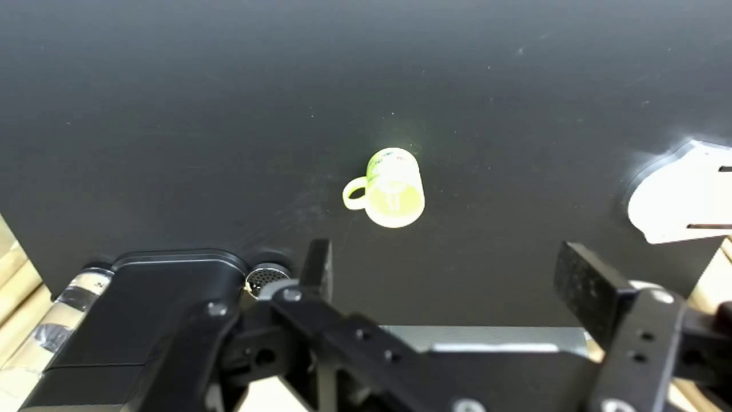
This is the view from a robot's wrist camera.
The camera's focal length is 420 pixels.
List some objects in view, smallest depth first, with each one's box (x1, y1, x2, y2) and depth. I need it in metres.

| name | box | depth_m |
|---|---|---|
| yellow mug | [343, 148, 425, 228] | 0.654 |
| white plastic object | [0, 268, 112, 412] | 0.666 |
| white plastic object | [627, 141, 732, 244] | 0.671 |
| round metal mesh object | [245, 263, 290, 298] | 0.787 |

